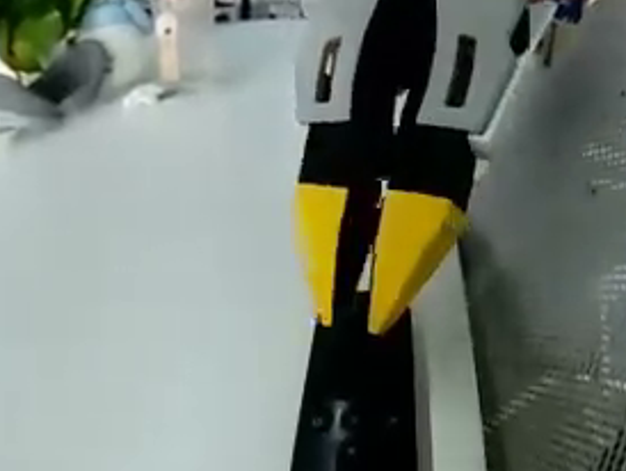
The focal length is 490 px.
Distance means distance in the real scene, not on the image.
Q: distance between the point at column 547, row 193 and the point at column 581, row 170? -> Approximately 2.3 cm
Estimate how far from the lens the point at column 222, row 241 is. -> Approximately 26.5 cm
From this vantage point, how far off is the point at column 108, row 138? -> Approximately 45.0 cm
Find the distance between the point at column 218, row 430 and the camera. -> Approximately 15.7 cm
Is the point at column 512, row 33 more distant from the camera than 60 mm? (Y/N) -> Y
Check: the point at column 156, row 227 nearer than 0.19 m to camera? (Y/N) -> N
